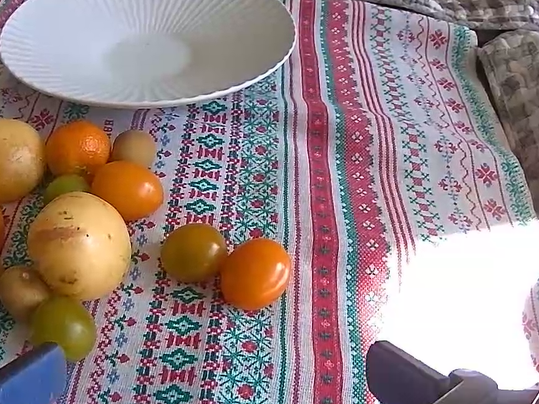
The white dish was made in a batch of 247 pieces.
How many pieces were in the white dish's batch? The white dish's batch had 247 pieces.
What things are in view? There are tomatoes, potatoes or similar pale produce, a small orange citrus fruit, a white ribbed dish and a patterned tablecloth.
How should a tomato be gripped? Gently, to avoid squashing it.
Please give distance of the pale yellow oval fruit located at [80, 245] from the white ribbed plate located at [70, 20]. 8.9 inches
I'd like to know the width of the pale yellow oval fruit located at [80, 245]. 1.8 inches
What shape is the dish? The dish is oval with a scalloped edge.
For the white ribbed plate located at [70, 20] and the green tomato located at [63, 326], which is farther from the camera? The white ribbed plate
